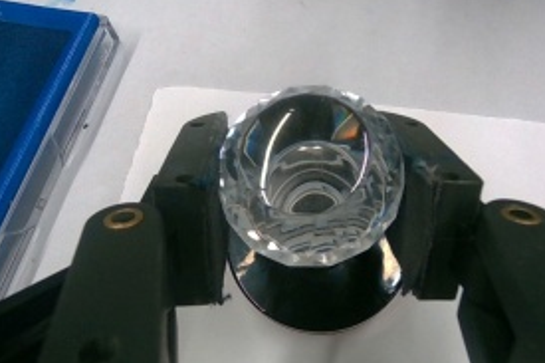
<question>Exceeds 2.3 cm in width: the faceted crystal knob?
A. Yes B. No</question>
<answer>A</answer>
